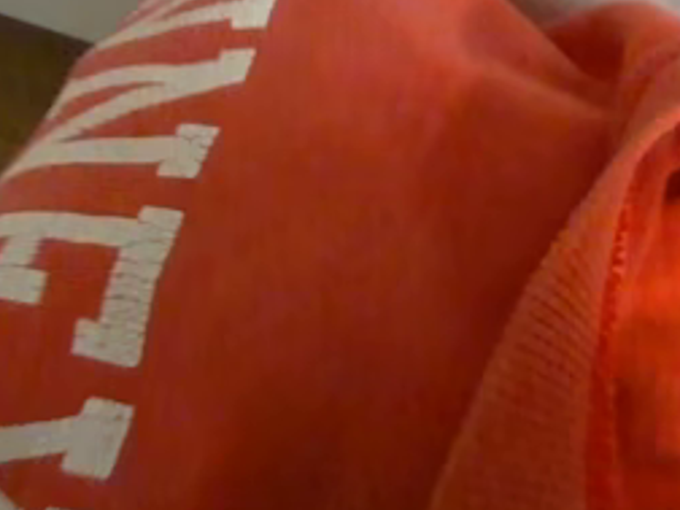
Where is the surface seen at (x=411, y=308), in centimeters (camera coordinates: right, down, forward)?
(0.9, 0.7, 11.0)

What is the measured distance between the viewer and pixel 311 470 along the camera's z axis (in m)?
0.100

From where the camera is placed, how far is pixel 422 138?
0.125 metres

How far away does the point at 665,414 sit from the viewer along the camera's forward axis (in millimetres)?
109

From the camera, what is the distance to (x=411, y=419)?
103 mm

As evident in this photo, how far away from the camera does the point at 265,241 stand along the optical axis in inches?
4.37

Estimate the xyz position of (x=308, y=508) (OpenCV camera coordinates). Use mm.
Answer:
(-3, 28, 98)

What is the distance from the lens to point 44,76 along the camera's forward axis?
29.1 cm

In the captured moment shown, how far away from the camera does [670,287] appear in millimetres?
118

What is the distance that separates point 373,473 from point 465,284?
2.8 cm

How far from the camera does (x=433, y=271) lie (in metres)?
0.114

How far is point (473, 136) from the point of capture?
12.7 cm

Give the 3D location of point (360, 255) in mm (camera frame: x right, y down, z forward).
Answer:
(3, 0, 113)
